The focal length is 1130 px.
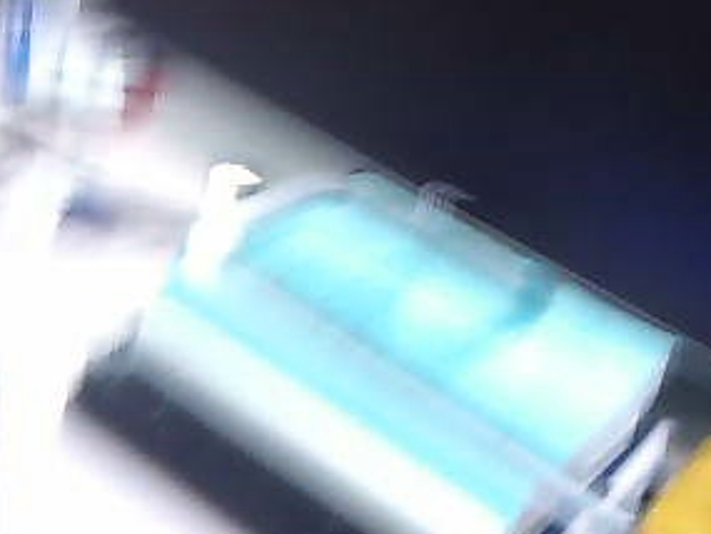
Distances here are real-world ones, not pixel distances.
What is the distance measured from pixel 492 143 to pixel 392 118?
6.3 centimetres

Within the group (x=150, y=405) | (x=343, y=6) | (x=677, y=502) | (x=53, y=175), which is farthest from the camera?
(x=53, y=175)

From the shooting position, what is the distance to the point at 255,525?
0.625 m

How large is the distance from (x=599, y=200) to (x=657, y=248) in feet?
0.120

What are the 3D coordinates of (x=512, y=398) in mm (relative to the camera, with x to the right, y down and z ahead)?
(87, 73, 621)

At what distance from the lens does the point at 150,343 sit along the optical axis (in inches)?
26.85

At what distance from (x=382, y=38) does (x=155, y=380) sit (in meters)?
0.235

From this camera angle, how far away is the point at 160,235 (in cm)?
87.9

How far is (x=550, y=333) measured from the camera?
0.682 metres

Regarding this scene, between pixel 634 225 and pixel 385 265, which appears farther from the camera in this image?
pixel 385 265

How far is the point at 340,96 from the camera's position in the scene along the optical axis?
627mm

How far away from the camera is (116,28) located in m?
0.721

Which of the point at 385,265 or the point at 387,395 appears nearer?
the point at 387,395

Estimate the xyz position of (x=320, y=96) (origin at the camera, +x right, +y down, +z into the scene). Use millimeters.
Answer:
(-19, -94, 636)

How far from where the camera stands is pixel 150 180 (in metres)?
0.941

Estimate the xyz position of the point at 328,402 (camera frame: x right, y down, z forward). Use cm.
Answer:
(-1.5, 7.5, 62.4)

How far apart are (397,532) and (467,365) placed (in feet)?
0.340

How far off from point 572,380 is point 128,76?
550mm

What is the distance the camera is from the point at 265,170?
0.934 m

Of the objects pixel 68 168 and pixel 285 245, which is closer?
pixel 285 245

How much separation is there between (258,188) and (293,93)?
0.973ft

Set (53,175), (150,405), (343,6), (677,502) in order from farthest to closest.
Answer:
(53,175)
(150,405)
(343,6)
(677,502)

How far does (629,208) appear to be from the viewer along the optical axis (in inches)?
21.12
